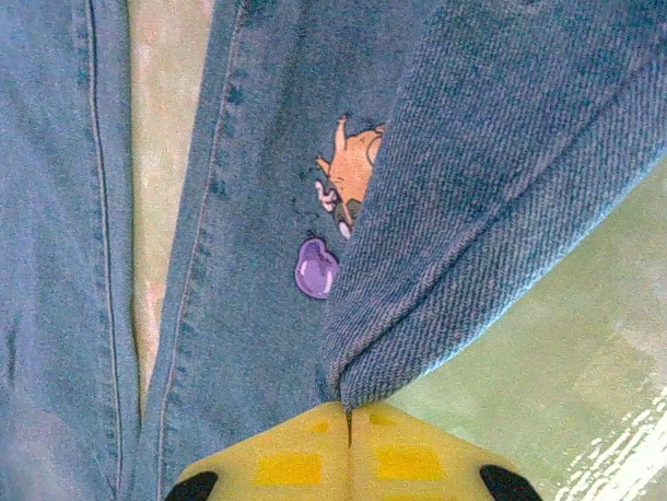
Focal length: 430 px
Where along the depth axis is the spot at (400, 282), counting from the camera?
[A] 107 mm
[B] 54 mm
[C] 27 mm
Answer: A
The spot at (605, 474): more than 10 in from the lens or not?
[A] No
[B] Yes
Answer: A
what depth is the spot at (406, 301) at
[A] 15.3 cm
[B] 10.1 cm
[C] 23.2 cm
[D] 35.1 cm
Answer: B
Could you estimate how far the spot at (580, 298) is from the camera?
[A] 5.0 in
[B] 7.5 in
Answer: A
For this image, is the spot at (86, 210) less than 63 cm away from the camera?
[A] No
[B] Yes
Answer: B
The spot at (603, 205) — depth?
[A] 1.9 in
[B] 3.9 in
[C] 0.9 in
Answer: B
